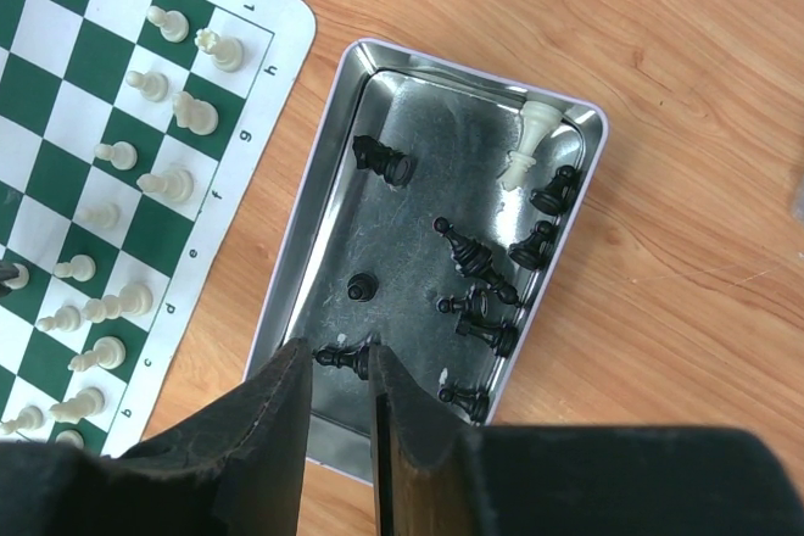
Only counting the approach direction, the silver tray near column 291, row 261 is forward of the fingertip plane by nine centimetres.
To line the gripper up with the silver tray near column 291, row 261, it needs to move three centimetres left.
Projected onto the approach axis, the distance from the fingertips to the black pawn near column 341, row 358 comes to seven centimetres.
